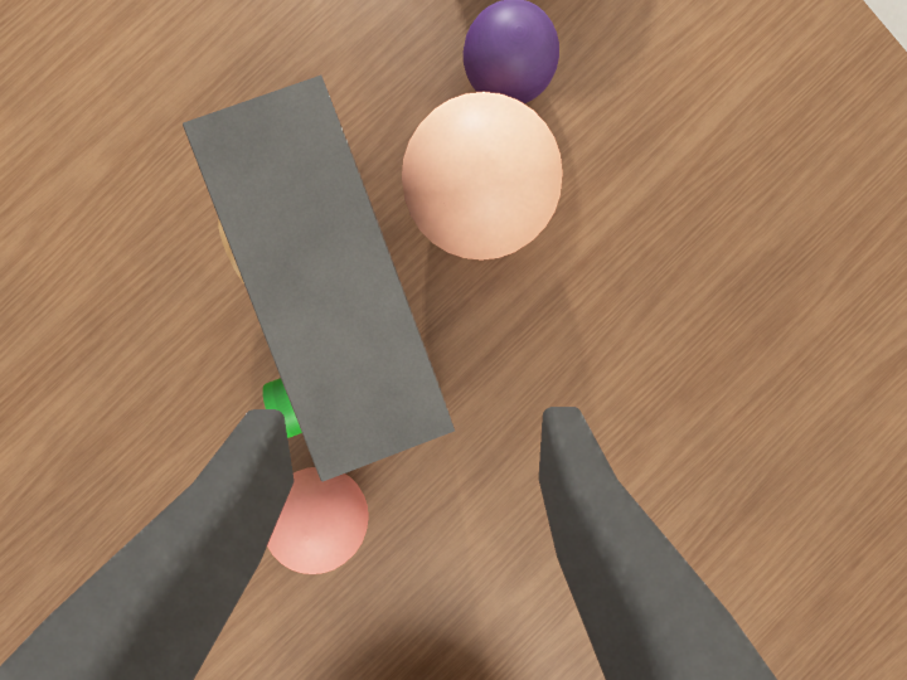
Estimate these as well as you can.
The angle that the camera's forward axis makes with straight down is 4 degrees.
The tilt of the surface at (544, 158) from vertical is 50 degrees.
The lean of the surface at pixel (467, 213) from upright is 52 degrees.
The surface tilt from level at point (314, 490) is 50 degrees.
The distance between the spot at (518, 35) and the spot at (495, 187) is 0.07 meters.
